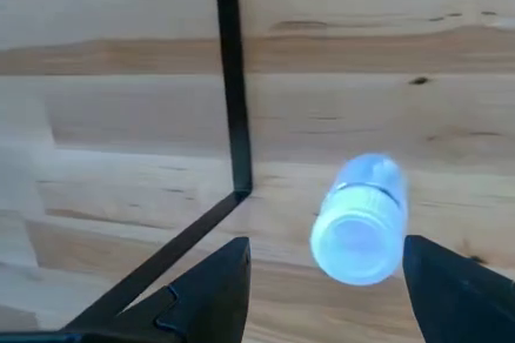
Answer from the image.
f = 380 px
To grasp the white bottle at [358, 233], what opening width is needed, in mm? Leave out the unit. 30
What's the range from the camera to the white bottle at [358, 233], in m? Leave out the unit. 0.13
